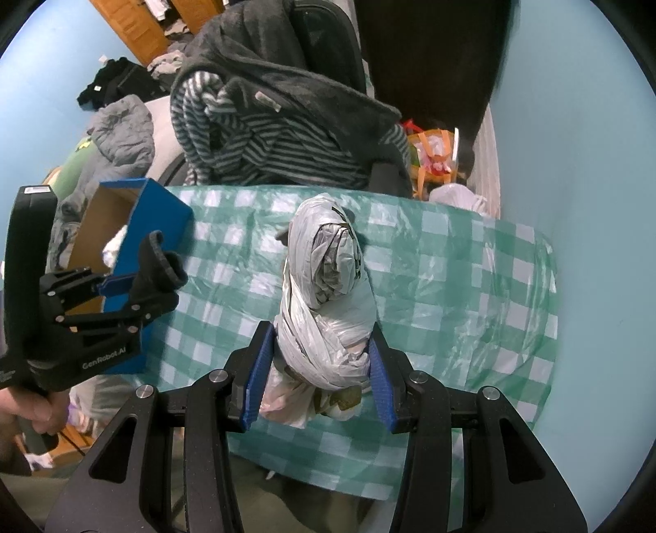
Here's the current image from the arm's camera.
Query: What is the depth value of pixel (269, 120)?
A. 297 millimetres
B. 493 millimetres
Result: B. 493 millimetres
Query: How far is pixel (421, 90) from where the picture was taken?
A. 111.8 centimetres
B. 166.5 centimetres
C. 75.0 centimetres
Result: C. 75.0 centimetres
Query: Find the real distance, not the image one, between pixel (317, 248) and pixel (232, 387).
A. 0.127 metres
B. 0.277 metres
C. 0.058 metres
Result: C. 0.058 metres
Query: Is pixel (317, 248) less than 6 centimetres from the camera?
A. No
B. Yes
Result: A. No
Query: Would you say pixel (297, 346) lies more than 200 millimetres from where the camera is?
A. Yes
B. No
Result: B. No
